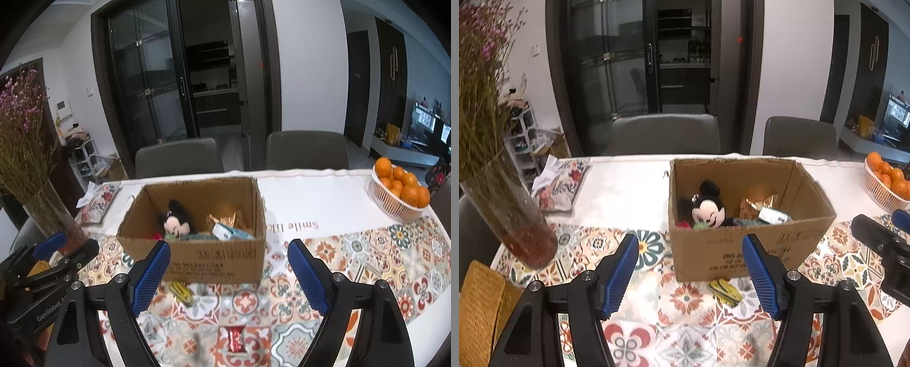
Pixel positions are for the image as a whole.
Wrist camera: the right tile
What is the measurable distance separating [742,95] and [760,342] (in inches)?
59.52

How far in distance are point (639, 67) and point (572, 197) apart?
3.837 ft

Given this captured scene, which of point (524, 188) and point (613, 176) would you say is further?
point (613, 176)

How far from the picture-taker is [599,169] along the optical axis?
572 millimetres

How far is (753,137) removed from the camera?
1.437m

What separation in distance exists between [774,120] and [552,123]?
1.657 meters

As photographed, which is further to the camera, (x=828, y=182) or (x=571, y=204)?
(x=828, y=182)

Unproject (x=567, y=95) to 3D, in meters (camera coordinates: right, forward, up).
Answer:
(-0.987, 1.312, 0.737)

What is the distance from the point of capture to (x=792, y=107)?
124.3 centimetres

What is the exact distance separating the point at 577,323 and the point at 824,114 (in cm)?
347.5

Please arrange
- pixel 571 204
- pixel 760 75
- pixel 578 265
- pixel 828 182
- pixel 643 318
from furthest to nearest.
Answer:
pixel 760 75, pixel 828 182, pixel 571 204, pixel 578 265, pixel 643 318

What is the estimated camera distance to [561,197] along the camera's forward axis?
16.13 inches

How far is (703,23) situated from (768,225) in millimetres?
3451

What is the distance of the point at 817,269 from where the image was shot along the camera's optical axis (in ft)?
0.959

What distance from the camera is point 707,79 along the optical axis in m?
2.797

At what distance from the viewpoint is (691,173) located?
0.332 metres

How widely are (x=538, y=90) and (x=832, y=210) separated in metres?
1.876

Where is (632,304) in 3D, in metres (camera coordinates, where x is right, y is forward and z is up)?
(-0.087, 0.269, -0.197)

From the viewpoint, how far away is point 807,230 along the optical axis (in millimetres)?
216

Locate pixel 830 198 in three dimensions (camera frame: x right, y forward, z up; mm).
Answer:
(414, 440, -42)

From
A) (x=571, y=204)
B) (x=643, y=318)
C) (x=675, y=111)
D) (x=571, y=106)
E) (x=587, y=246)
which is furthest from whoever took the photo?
(x=675, y=111)

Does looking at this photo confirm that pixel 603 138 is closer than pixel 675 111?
Yes

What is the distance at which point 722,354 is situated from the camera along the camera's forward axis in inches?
7.90
